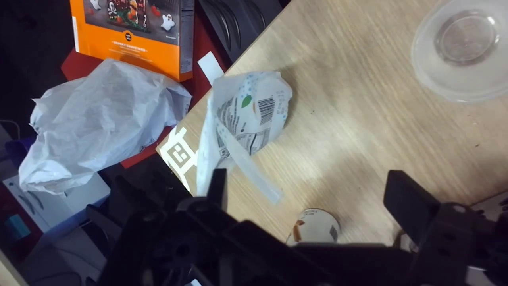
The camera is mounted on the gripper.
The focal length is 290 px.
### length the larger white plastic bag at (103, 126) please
357 millimetres

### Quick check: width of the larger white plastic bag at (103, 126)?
233 millimetres

